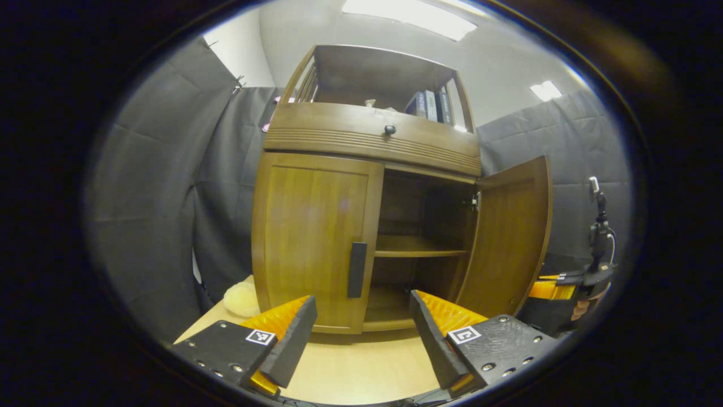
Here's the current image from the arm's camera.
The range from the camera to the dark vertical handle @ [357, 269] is 35.9 cm.
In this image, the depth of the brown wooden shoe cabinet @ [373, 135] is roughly 39.8 cm.
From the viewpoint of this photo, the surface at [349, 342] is 44.3 cm away.
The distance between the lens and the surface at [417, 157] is 40.8 cm.
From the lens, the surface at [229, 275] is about 75.6 cm away.
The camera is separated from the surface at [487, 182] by 37.4 cm.
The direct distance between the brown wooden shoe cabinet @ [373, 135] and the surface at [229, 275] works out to 106.4 cm.
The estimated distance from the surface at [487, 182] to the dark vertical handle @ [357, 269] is 39.8 cm.
